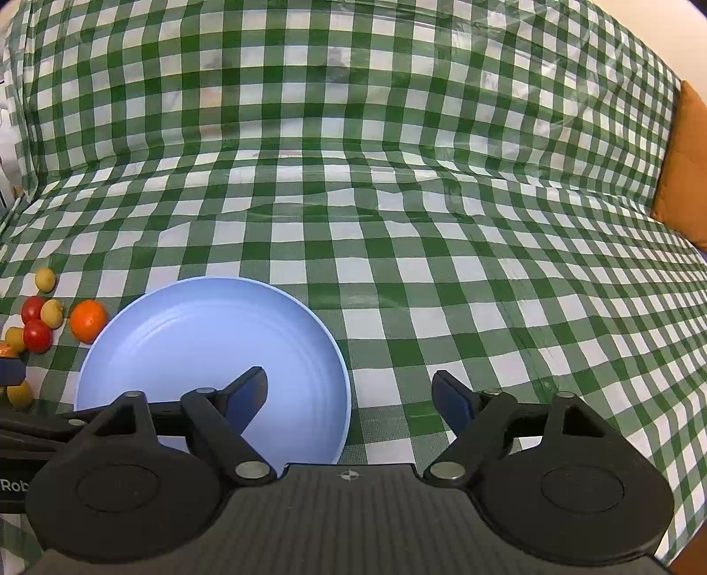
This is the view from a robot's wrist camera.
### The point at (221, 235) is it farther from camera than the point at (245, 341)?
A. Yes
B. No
A

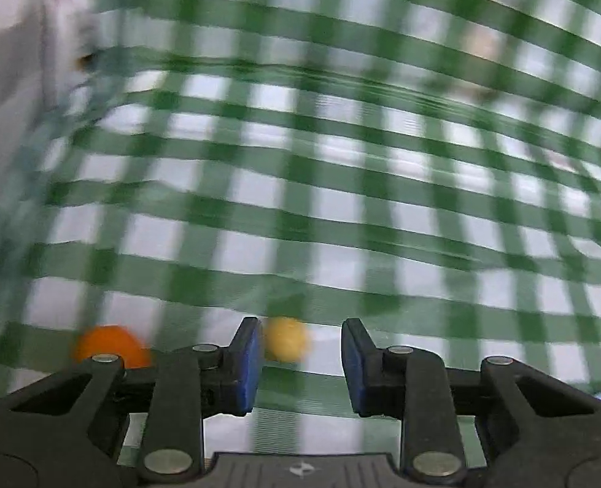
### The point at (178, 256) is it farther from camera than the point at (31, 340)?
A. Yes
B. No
A

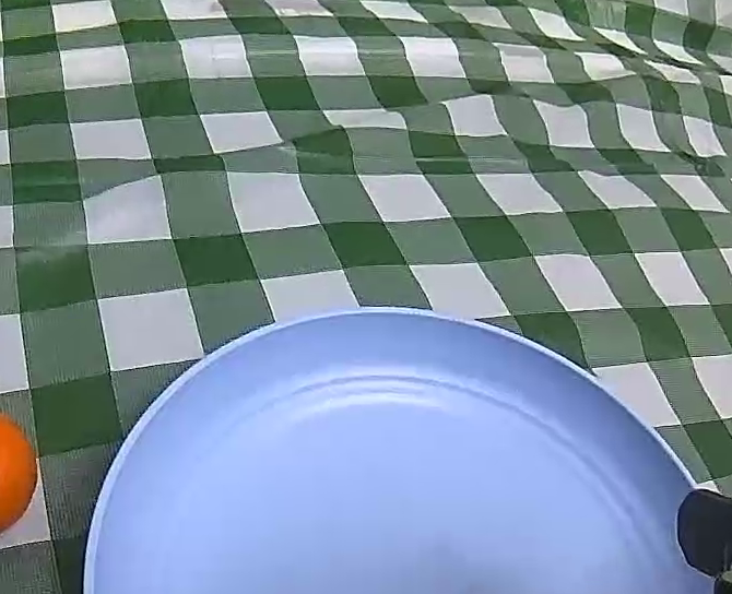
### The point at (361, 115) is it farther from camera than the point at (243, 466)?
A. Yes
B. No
A

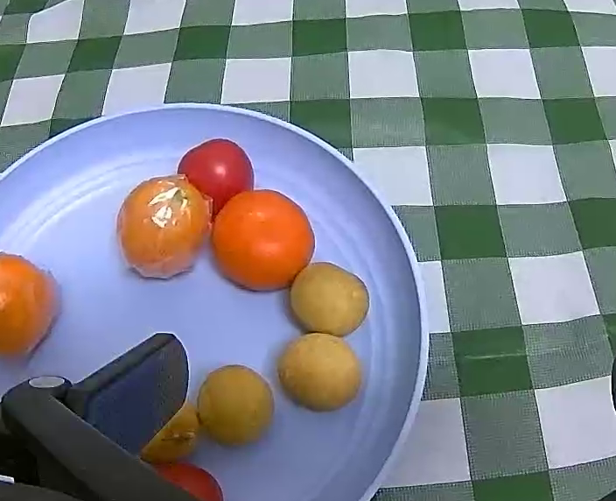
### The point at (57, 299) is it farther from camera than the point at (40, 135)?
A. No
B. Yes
A

